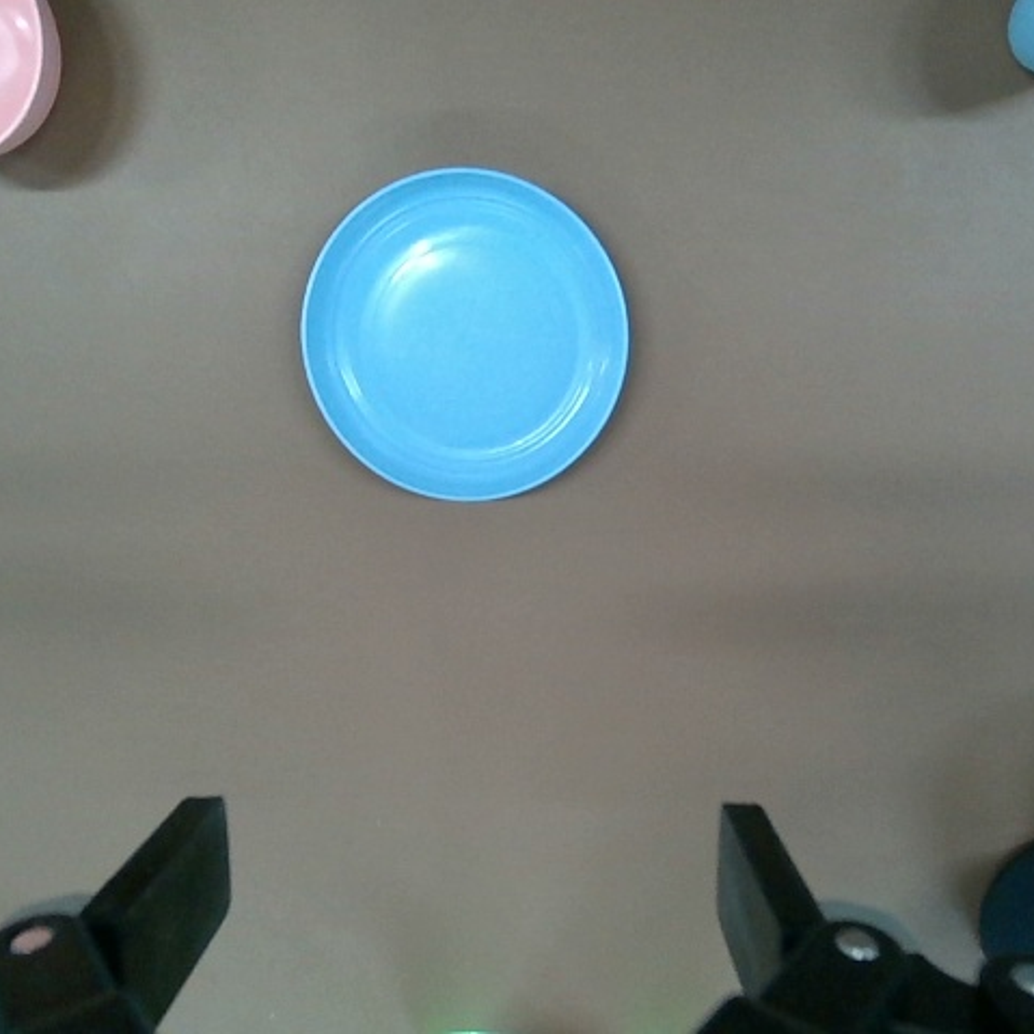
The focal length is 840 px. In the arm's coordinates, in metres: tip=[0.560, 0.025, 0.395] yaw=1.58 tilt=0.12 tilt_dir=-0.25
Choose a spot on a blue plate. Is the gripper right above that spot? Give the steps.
Blue plate: at (467, 309)
Spot straight below the gripper: (531, 476)
Error right in the picture ≈ -0.039 m
Error up in the picture ≈ 0.103 m
Picture right, in the arm's axes = (cos(yaw), sin(yaw)) = (cos(1.58), sin(1.58)) = (-0.009, 1.000)
Picture up, in the arm's axes = (-sin(yaw), cos(yaw)) = (-1.000, -0.009)
Move = error right × picture right + error up × picture up = -0.039 × (-0.009, 1.000) + 0.103 × (-1.000, -0.009) = (-0.103, -0.040) m
Goal = tip + move = (0.560, 0.025) + (-0.103, -0.040) = (0.457, -0.015) m
Length of the move = √((-0.103)² + (-0.040)²) = 0.110 m
Lined up (within 0.02 m)? 0.110 ≥ 0.02, so no
